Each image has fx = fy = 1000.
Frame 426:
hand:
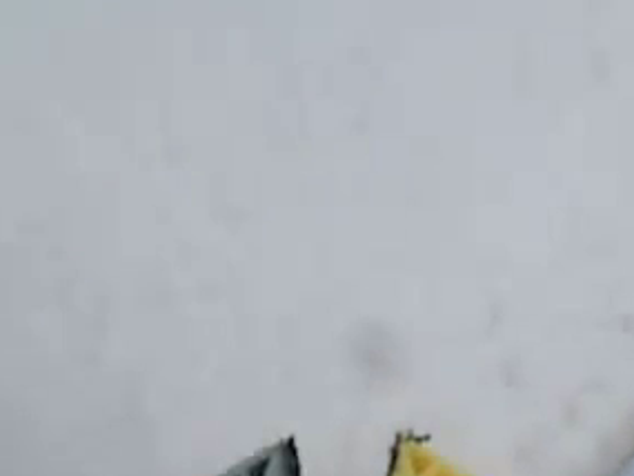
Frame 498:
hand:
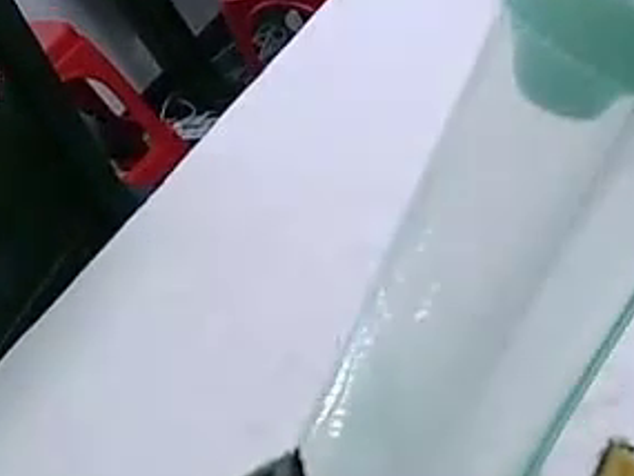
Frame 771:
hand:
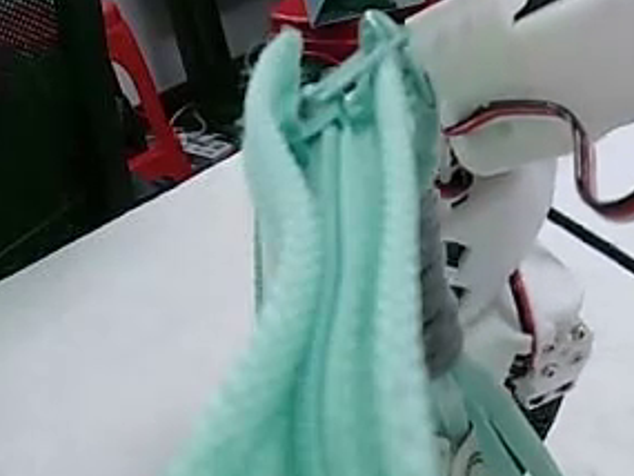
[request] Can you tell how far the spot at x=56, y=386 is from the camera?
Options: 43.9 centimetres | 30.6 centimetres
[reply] 43.9 centimetres
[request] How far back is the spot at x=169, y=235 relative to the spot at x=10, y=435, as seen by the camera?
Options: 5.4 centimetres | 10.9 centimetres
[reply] 10.9 centimetres
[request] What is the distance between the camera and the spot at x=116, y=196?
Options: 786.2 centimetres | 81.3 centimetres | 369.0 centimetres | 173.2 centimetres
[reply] 81.3 centimetres
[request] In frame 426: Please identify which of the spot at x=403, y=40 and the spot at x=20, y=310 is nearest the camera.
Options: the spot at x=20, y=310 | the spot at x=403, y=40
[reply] the spot at x=20, y=310
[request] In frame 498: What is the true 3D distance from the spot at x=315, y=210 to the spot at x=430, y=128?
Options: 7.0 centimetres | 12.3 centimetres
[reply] 7.0 centimetres
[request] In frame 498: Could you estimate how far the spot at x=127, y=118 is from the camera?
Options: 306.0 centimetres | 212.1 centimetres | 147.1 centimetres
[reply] 212.1 centimetres
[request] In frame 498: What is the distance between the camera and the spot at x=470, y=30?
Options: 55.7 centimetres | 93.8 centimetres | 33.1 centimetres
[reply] 55.7 centimetres
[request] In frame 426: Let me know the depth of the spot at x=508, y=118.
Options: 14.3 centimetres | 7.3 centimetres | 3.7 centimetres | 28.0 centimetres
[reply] 28.0 centimetres
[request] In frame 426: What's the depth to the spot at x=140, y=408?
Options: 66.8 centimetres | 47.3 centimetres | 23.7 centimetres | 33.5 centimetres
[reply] 23.7 centimetres
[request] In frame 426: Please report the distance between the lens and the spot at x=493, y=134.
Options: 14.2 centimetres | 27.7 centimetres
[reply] 27.7 centimetres
